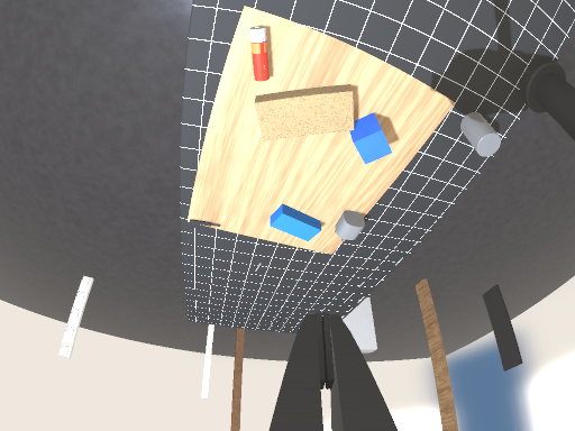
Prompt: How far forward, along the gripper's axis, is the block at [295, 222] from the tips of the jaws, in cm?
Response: 34.5 centimetres

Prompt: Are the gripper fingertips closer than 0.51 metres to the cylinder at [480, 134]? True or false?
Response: True

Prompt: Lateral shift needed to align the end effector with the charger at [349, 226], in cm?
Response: 8.7 centimetres to the right

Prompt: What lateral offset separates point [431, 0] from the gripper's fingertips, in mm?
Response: 149 millimetres to the right

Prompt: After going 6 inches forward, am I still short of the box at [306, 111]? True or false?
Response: True

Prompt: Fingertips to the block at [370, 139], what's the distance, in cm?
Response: 29.6 centimetres

